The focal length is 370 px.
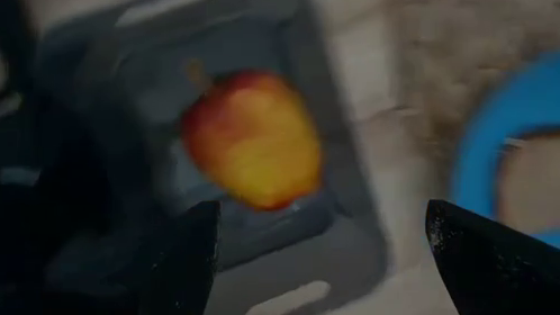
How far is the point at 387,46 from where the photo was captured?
27.4cm

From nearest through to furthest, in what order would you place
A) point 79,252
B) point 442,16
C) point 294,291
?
point 79,252, point 442,16, point 294,291

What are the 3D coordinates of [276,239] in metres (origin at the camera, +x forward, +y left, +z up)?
(0.294, 0.003, -0.066)

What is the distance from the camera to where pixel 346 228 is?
30.4 centimetres

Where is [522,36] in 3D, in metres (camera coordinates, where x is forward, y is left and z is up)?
(0.282, -0.196, 0.098)

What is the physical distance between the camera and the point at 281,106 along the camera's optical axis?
21.1 centimetres

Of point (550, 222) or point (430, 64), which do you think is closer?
point (430, 64)

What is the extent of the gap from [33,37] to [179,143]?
0.11 meters

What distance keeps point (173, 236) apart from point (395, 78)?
24.4cm

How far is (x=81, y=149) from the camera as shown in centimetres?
26.0

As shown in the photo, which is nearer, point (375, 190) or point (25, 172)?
point (25, 172)

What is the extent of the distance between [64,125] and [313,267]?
217 millimetres

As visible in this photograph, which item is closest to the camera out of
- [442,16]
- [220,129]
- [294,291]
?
[220,129]

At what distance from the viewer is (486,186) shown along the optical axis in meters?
0.29

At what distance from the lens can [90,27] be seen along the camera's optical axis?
24.6cm

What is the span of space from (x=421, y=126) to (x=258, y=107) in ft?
0.50

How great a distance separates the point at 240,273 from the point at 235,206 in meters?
0.06

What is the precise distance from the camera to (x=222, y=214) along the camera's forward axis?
284mm

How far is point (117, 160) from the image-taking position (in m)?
0.27

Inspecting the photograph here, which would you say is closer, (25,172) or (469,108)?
(25,172)

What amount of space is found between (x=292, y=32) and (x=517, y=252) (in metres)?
0.23

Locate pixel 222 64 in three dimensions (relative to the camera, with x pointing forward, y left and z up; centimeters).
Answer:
(26.2, 4.1, 6.6)

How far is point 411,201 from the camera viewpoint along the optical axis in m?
0.31
